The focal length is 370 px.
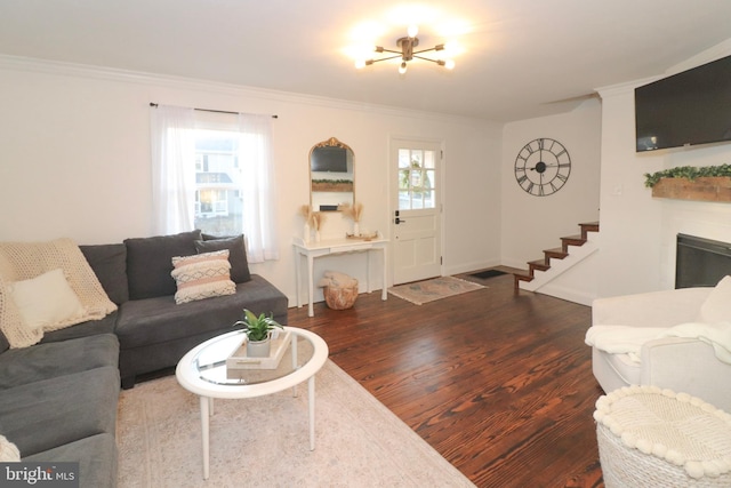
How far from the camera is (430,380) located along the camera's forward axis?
2.56 m

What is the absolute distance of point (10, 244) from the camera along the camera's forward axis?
2.60 metres

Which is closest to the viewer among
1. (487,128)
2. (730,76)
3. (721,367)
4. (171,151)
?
(721,367)

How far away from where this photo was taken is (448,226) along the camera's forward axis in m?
5.51

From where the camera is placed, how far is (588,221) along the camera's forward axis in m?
5.03

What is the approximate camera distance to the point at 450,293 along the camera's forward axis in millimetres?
4664

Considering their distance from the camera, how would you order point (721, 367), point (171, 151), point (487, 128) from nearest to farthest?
point (721, 367) → point (171, 151) → point (487, 128)

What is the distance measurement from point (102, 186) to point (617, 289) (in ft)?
17.0

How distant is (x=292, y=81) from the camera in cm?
354

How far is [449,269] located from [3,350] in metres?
4.84

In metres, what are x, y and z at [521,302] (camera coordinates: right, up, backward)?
(1.81, -0.68, -4.27)

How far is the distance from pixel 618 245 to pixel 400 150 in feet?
9.03

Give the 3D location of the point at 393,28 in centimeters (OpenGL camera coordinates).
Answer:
(19, 143, -243)

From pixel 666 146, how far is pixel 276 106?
3597 mm

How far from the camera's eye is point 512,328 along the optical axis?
3.49 m

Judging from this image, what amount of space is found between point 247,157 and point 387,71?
1636mm

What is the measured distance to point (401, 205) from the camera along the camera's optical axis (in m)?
5.04

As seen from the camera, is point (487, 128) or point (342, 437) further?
point (487, 128)

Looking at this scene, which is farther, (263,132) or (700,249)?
(263,132)

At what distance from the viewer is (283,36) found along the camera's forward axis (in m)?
2.51

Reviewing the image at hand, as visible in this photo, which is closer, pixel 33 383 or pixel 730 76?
pixel 33 383

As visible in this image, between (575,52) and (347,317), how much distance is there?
308 centimetres

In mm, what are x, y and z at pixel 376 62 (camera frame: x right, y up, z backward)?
(88, 1465, -2963)
